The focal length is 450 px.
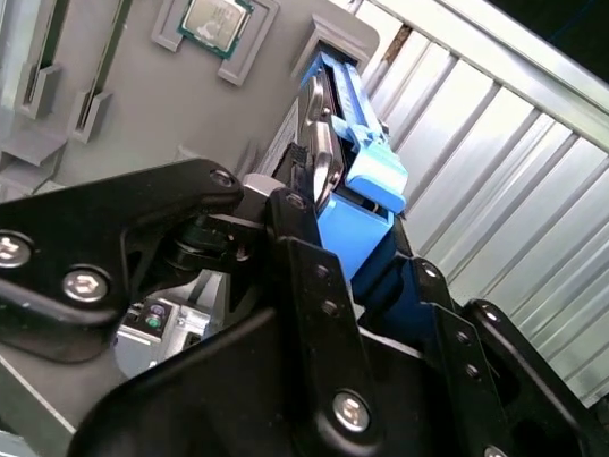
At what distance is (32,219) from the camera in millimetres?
72

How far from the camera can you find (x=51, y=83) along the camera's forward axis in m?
0.301

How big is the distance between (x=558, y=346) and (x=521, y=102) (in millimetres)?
271

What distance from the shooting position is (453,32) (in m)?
0.303

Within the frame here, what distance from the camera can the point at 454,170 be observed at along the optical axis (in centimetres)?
35.7

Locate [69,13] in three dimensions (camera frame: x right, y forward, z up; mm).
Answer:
(-153, 288, 141)

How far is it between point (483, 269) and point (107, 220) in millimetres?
385

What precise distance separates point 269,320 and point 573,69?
0.334 metres

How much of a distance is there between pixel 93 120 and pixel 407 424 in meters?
0.298

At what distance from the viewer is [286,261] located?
0.091m

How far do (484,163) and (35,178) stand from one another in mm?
340

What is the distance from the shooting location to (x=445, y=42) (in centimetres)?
30.6

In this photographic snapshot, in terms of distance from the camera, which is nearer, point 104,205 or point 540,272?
point 104,205

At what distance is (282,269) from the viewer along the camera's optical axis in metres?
0.091

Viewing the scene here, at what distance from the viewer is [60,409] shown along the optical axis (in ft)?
0.196

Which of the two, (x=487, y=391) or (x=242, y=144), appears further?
(x=242, y=144)

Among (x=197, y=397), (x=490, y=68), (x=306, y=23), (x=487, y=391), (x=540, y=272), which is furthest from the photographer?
(x=540, y=272)

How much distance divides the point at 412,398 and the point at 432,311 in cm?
2.4

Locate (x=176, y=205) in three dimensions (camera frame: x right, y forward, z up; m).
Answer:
(-0.026, 0.093, 0.005)

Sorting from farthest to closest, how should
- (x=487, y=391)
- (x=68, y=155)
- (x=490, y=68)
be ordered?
(x=68, y=155)
(x=490, y=68)
(x=487, y=391)

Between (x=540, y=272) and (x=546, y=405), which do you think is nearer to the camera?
(x=546, y=405)

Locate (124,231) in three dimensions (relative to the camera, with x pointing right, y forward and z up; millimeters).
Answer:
(-32, 79, -1)

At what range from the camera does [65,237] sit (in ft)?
0.236
